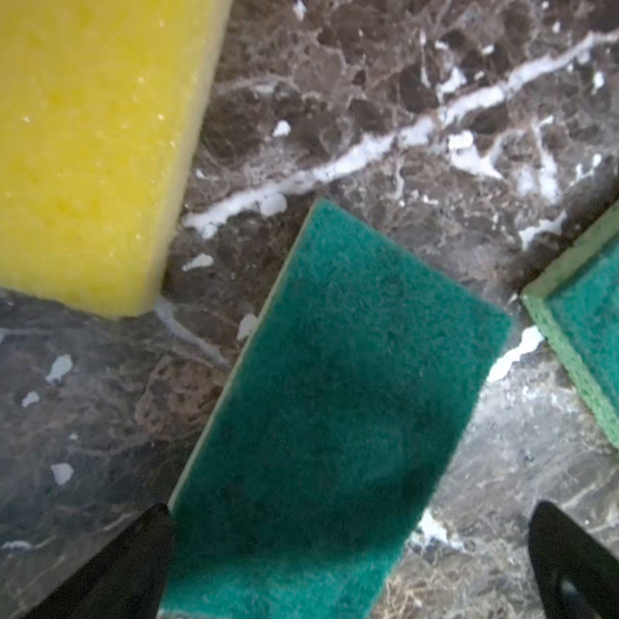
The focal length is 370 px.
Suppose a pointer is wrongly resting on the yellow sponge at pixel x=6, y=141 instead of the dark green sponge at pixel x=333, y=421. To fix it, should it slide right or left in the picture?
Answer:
right
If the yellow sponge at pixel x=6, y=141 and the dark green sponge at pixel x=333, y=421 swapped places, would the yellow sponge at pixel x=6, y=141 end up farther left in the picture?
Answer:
no
